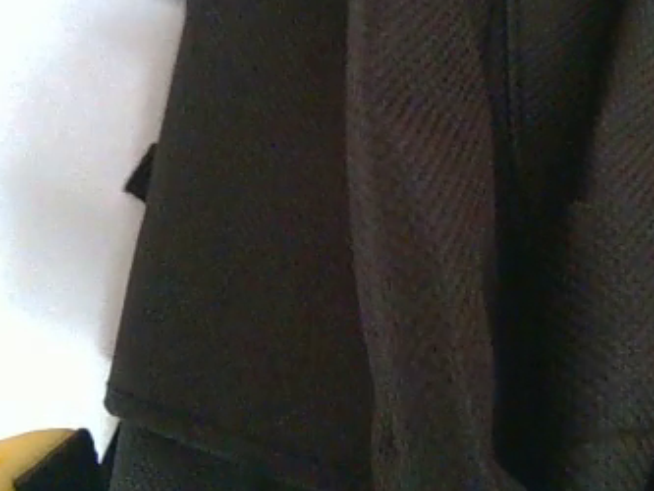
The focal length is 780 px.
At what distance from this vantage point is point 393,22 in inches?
3.61

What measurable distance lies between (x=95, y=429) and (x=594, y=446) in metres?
0.089

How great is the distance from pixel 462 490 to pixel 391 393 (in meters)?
0.012

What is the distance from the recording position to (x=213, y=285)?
0.424 ft

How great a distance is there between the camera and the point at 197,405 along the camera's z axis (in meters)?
0.127

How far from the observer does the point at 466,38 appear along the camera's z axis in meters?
0.094

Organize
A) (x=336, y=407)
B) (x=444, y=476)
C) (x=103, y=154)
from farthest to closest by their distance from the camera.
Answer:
(x=103, y=154)
(x=336, y=407)
(x=444, y=476)

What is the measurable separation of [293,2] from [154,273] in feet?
0.171

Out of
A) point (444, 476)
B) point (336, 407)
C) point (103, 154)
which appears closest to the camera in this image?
point (444, 476)

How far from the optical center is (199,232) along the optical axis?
0.430ft

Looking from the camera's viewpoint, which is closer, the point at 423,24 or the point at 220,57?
the point at 423,24

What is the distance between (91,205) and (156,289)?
0.024m

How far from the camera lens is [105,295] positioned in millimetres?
144

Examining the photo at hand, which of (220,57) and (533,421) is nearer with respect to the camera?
(533,421)

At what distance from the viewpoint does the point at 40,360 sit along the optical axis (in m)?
0.140

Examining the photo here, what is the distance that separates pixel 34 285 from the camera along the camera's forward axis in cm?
14.0

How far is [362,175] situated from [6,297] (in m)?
0.078

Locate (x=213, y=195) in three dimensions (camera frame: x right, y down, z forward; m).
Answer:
(-0.019, -0.009, 0.131)

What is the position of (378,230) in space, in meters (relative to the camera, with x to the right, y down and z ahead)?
(0.006, -0.002, 0.088)

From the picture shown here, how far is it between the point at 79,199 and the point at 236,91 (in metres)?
0.035

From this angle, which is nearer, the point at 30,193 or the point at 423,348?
the point at 423,348

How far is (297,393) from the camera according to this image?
0.125 metres

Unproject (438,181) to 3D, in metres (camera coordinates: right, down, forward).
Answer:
(0.013, -0.007, 0.089)
